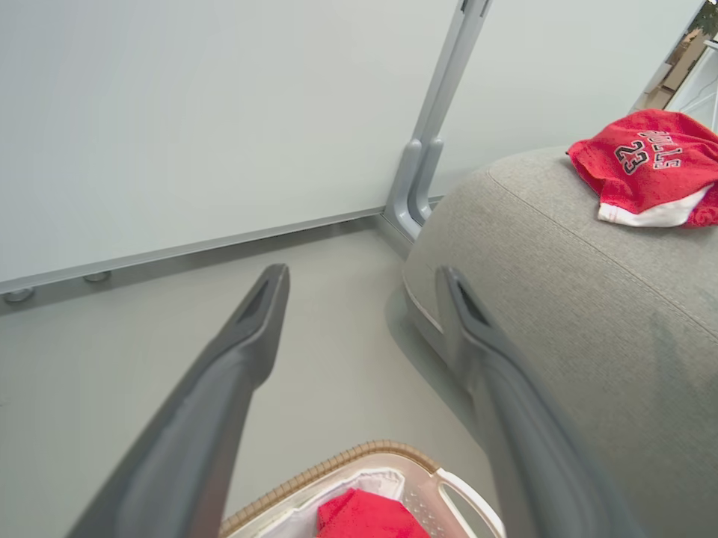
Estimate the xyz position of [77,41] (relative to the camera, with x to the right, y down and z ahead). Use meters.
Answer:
(-0.275, -0.222, 0.330)

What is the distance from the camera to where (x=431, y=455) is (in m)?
0.511

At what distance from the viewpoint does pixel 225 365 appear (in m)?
0.072

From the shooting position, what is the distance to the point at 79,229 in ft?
1.504

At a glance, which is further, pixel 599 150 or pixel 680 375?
pixel 599 150

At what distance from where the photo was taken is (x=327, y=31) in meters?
0.468

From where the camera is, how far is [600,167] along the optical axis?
42.3 centimetres

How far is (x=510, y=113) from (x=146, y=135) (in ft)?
2.532

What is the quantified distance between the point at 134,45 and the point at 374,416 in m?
0.544

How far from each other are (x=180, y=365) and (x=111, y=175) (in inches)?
10.52

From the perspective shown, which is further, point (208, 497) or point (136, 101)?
point (136, 101)

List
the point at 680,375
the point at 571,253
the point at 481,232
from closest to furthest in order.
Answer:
the point at 680,375 < the point at 571,253 < the point at 481,232

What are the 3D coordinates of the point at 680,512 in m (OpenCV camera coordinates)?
(0.305, 0.232, 0.338)

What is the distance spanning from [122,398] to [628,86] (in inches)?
58.90

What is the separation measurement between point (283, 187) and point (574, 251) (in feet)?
1.430

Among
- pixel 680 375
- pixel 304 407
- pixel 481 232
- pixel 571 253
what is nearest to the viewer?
pixel 680 375

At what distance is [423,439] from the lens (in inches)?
20.69

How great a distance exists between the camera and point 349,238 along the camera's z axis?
81.7 centimetres

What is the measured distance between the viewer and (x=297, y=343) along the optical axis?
0.588 meters

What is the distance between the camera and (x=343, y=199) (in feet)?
2.356

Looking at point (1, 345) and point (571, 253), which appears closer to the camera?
point (571, 253)

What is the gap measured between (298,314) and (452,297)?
0.557m

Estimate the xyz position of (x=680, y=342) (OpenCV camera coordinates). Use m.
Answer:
(0.292, 0.067, 0.329)
